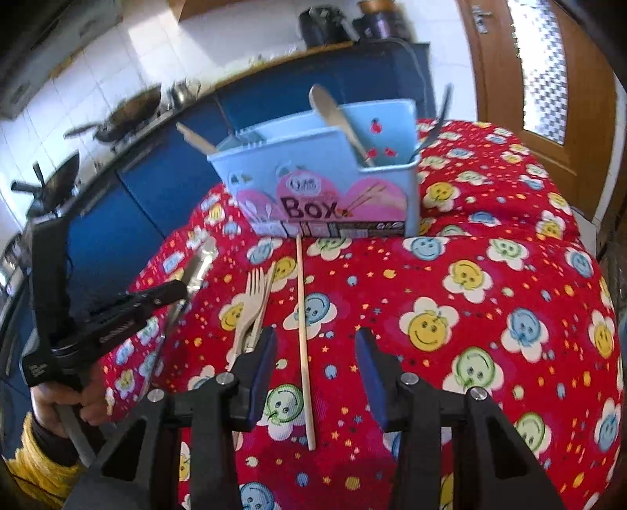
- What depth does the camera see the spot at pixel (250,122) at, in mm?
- The spot at pixel (250,122) sits about 660 mm away.
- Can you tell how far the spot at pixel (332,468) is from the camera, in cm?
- Estimated at 10.4 cm.
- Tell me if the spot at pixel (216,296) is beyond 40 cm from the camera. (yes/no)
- No
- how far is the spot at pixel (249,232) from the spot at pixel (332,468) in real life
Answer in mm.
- roughly 286 mm
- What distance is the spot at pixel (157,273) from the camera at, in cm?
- Looks like 30.1 cm.
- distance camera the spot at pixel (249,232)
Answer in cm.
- Somewhere near 31.4 cm.
